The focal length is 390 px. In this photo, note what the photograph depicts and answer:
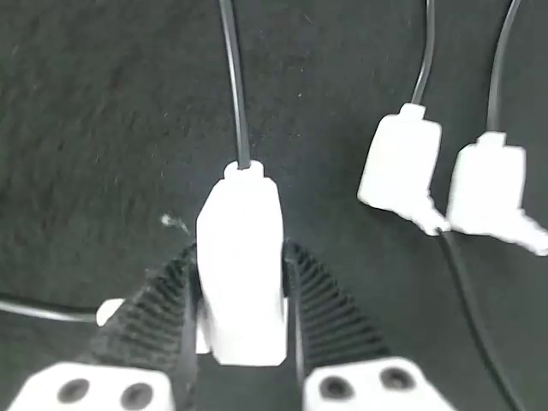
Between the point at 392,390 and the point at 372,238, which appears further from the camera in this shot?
the point at 372,238

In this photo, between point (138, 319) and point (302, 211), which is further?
point (302, 211)

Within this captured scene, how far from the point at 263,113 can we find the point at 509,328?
205mm

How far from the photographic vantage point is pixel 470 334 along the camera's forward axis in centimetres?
24.2

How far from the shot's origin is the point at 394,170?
199mm

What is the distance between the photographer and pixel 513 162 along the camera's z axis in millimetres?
210

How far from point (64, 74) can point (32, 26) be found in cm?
2.4

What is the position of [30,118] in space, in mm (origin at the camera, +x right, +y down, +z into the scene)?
(-112, -38, 183)

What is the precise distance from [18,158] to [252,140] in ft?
0.367

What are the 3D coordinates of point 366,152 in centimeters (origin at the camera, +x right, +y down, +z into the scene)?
(5.4, -2.6, 21.6)

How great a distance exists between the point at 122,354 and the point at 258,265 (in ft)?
0.149

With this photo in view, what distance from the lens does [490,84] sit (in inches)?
8.74

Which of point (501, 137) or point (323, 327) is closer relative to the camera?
point (323, 327)

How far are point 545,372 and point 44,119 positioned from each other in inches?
13.13

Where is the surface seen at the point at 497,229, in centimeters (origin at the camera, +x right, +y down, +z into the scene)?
(12.2, 1.6, 20.9)

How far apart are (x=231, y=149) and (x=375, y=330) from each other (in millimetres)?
132

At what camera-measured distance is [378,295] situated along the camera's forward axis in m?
0.228

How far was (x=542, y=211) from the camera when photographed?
0.242 meters

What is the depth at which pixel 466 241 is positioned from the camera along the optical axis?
0.234 metres

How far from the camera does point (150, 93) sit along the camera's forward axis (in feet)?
0.626

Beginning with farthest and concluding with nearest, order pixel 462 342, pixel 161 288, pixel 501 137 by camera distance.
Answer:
pixel 462 342
pixel 501 137
pixel 161 288

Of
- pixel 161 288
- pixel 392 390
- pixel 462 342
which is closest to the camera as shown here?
pixel 392 390

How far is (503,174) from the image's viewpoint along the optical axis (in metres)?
0.209
